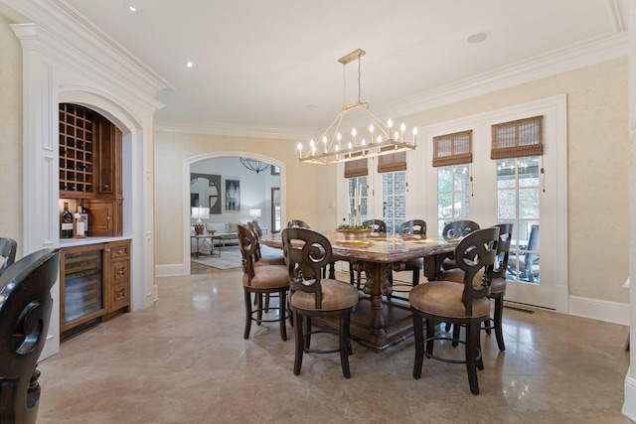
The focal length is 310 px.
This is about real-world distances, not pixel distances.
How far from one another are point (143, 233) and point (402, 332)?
305 cm

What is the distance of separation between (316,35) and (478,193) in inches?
108

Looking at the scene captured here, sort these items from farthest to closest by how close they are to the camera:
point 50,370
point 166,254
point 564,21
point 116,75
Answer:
point 166,254 → point 116,75 → point 564,21 → point 50,370

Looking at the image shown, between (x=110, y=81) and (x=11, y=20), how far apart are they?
0.89m

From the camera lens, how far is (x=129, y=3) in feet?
7.91

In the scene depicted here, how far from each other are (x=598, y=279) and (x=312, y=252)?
10.2 ft

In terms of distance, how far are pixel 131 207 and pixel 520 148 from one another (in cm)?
453

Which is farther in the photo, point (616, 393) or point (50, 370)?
point (50, 370)

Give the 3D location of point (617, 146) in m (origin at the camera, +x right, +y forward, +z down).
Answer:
(2.93, 2.99, -0.64)

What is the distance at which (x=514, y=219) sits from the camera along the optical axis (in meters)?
3.68

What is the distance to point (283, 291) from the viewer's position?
8.77 feet

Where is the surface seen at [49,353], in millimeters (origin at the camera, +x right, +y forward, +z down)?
(-2113, 2406, 1117)

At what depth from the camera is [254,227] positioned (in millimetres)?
3430

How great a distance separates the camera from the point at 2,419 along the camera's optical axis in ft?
2.08

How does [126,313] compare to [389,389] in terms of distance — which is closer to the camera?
[389,389]

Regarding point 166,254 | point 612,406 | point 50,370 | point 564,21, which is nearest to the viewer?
point 612,406

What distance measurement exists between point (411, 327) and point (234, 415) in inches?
62.7

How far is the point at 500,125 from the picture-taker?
3.75 metres

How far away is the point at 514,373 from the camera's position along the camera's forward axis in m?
2.09

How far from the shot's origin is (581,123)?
3.21m

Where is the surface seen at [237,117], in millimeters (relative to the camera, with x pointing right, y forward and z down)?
(-1429, 5402, -1666)

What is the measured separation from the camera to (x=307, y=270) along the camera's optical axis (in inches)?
89.4

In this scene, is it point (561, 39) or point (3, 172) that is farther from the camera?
point (561, 39)
